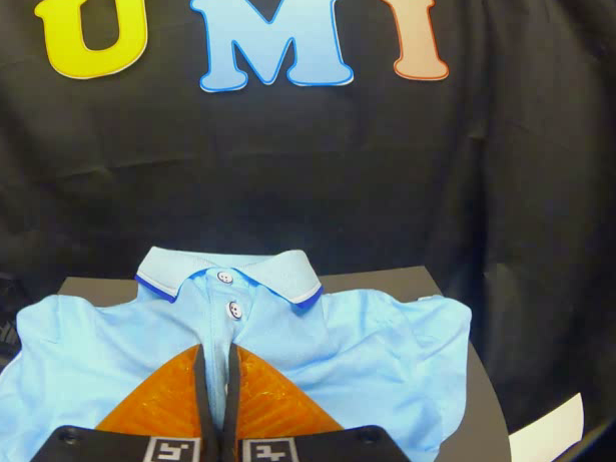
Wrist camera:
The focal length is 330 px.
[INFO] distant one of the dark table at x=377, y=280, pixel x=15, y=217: pixel x=15, y=217
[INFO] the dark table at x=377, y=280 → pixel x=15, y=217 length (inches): 38
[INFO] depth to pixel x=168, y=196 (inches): 31
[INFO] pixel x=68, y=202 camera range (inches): 28
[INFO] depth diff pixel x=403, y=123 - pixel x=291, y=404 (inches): 26
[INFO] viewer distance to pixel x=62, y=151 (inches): 26
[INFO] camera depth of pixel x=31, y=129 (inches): 23
